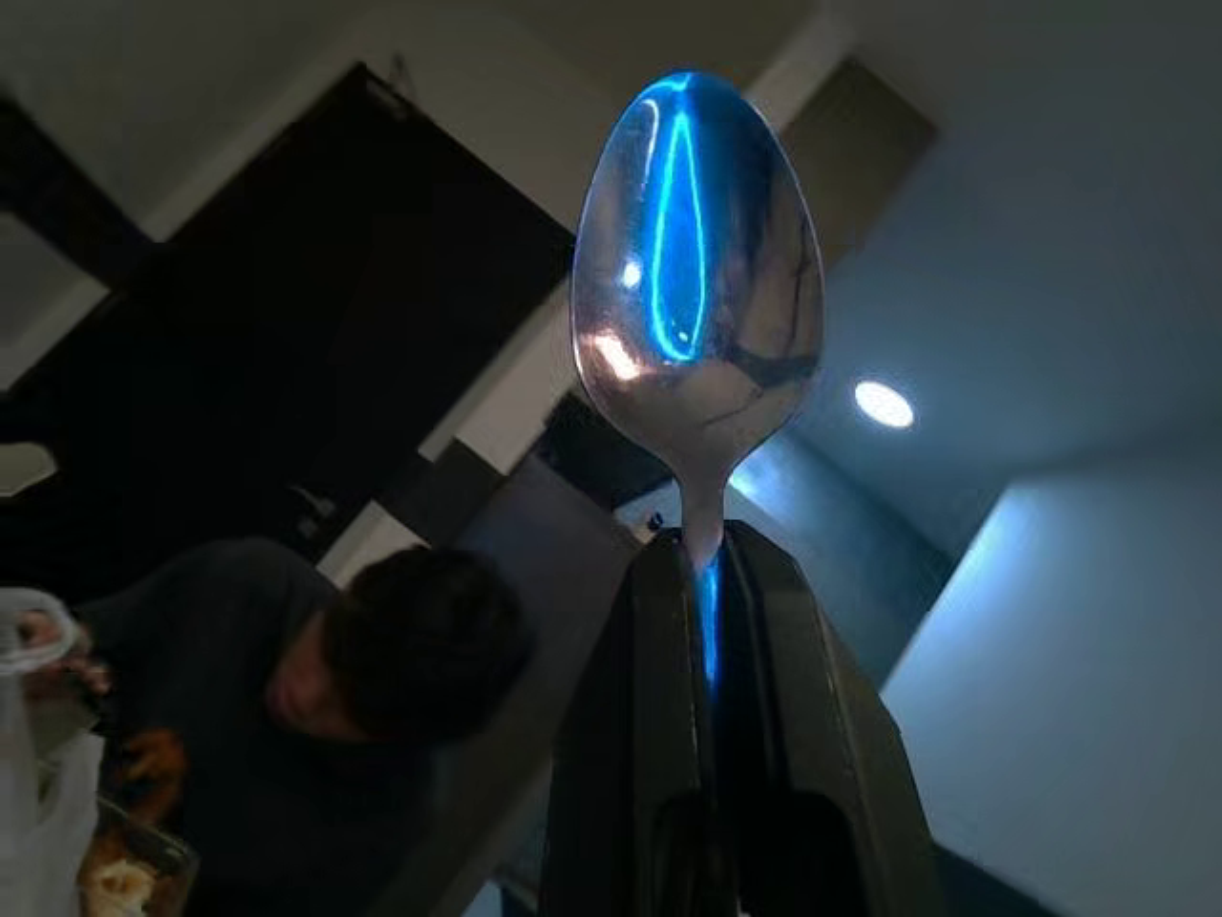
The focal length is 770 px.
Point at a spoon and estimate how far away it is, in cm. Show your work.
Pixel: (695, 266)
Edge pixels: (569, 319), (823, 319)
Size in pixels = 823 - 569 = 254 px
Real size: about 4.1 cm
Depth = focal length * real size / size in pixels = 770 * 4.1 / 254 = 12.4 cm
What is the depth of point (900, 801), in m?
0.066
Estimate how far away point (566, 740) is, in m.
0.073
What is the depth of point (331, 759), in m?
0.873
